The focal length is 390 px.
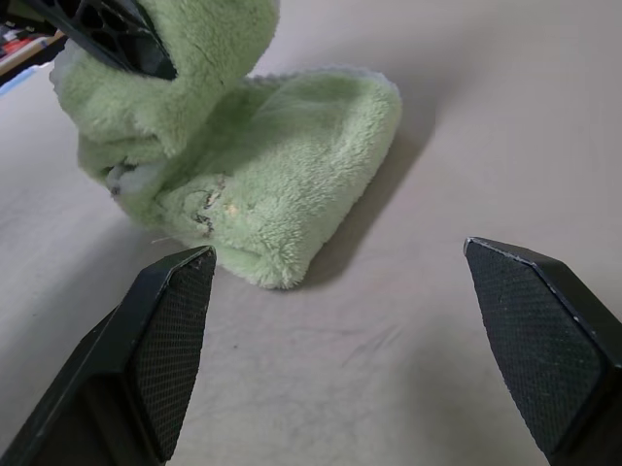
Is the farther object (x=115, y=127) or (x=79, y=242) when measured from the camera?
(x=79, y=242)

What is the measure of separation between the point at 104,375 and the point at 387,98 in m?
0.17

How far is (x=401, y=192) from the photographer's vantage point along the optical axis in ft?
0.57

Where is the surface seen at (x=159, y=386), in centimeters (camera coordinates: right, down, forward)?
(-2.5, 2.7, 6.6)

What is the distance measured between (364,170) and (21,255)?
0.814 ft

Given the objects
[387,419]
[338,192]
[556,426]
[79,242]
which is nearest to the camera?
[556,426]

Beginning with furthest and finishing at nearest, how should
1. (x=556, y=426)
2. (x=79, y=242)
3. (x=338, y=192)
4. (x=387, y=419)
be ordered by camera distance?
(x=79, y=242)
(x=338, y=192)
(x=387, y=419)
(x=556, y=426)

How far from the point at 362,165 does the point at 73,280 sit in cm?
18.1

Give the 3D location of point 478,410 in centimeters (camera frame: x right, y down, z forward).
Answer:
(4.8, 5.0, 10.7)

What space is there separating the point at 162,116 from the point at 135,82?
0.058ft

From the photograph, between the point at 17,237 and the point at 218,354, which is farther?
the point at 17,237

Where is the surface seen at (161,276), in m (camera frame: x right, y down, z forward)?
(-0.028, 0.009, 0.075)

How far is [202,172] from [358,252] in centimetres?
8.9

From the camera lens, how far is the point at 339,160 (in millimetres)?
171

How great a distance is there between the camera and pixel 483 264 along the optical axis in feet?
0.31

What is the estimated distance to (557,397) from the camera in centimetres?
6.7

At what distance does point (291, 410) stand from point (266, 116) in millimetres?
139

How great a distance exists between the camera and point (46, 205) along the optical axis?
0.30 m

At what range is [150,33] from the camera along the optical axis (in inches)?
5.74

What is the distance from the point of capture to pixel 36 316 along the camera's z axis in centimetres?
21.7

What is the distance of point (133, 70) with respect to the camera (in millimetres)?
150

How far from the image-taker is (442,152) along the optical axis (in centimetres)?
18.3

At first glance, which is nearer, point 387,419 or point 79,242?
point 387,419
